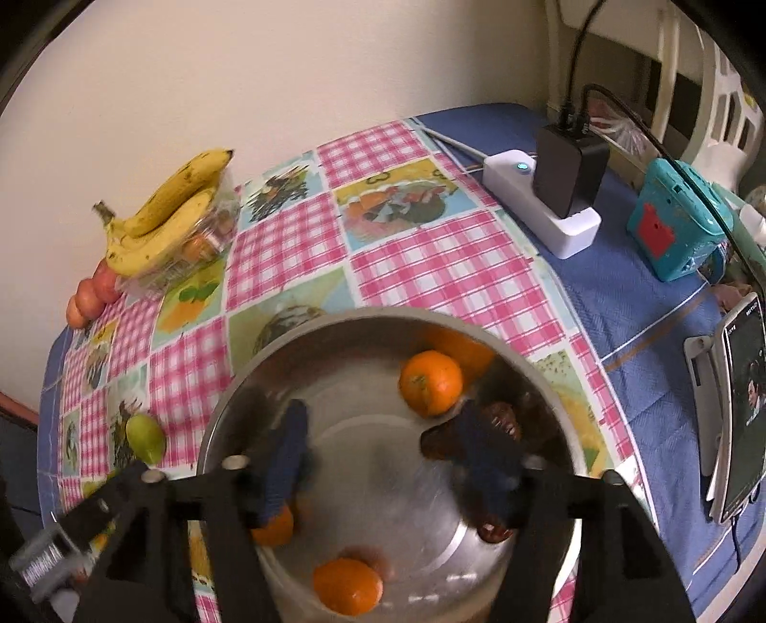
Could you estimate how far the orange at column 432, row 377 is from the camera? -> 6.1 in.
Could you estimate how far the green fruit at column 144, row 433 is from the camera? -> 7.3 in.
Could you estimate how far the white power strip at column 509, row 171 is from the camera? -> 8.5 in.
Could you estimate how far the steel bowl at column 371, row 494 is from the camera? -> 6.4 in.
